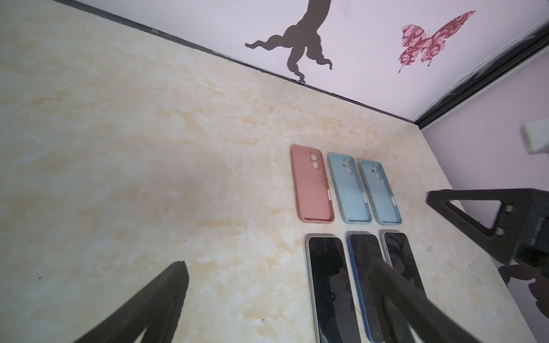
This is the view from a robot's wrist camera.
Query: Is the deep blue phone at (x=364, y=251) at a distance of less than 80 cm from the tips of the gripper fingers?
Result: Yep
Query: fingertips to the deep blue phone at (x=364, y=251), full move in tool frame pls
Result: Right: 16.2 cm / down: 20.5 cm / forward: 18.4 cm
